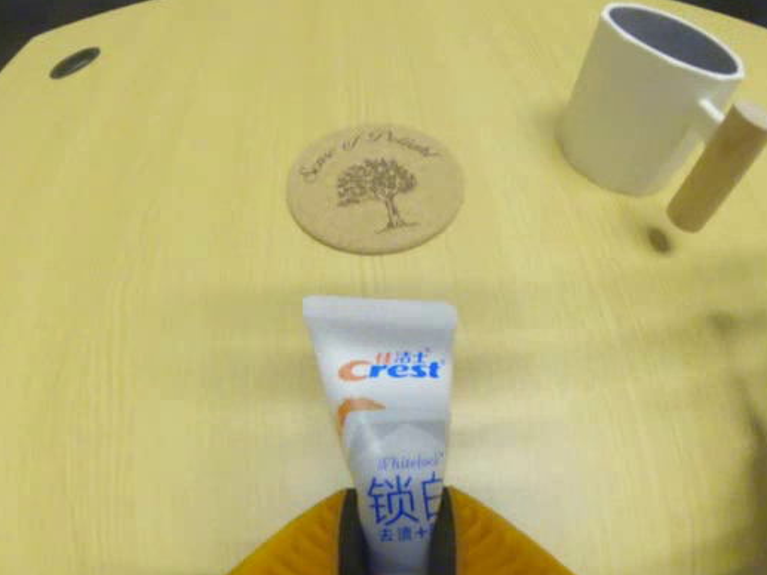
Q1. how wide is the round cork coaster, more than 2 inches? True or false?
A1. true

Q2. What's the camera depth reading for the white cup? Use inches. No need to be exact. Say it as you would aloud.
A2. seven inches

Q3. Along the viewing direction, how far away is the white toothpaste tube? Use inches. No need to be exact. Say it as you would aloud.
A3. five inches

